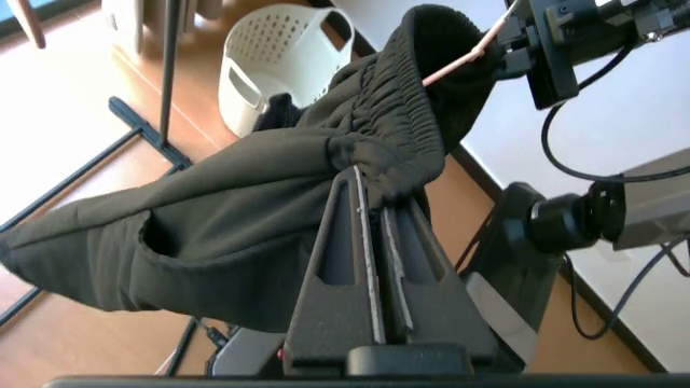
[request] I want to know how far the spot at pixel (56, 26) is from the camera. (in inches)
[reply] 41.2 in
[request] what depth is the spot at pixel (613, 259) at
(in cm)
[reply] 155.4 cm
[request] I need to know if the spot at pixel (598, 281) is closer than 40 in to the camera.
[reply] No
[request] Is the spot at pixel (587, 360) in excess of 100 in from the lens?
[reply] No
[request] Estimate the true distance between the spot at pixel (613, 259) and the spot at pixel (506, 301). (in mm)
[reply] 1443 mm
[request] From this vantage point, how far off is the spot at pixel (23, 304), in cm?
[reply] 84.3 cm
